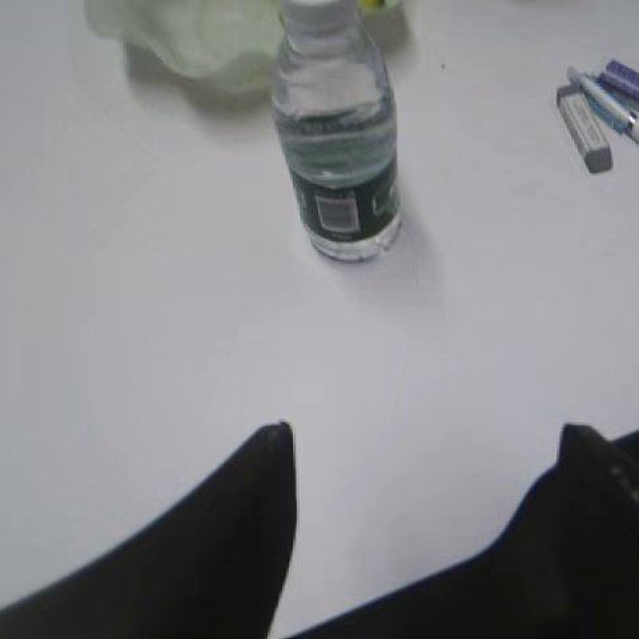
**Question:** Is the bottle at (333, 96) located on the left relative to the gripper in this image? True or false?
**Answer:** True.

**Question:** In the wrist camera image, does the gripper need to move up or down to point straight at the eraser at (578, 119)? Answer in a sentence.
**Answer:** To aim directly at the eraser at (578, 119), the end effector must shift, in its own camera frame, up.

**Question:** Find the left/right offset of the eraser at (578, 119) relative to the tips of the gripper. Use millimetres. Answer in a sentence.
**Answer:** In the left-right direction, the eraser at (578, 119) is displaced from the claw by 108 millimeters to the right.

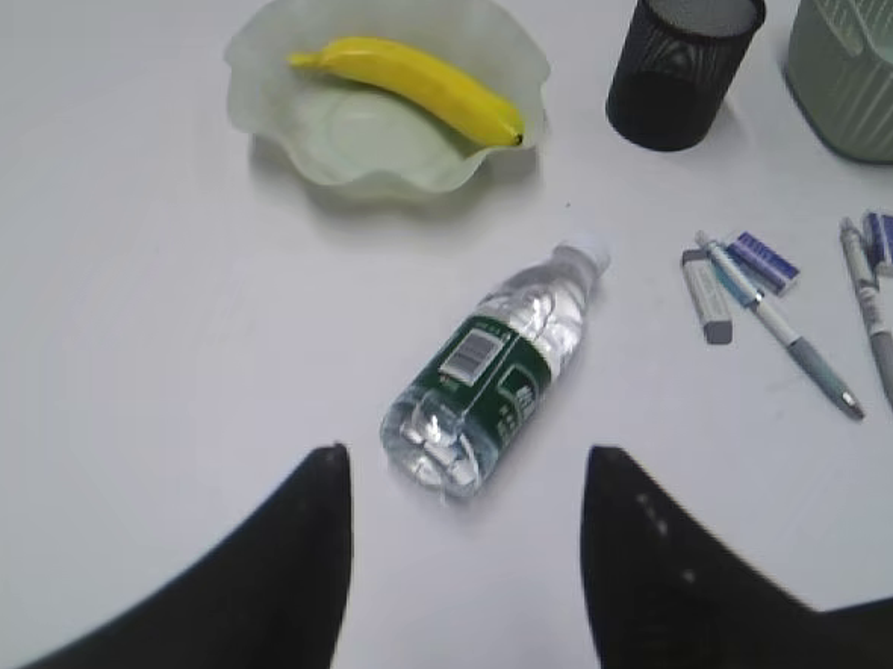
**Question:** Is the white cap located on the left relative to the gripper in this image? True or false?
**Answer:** False.

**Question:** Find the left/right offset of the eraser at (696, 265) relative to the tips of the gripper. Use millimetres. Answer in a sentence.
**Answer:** In the left-right direction, the eraser at (696, 265) is displaced from the claw by 152 millimeters to the right.

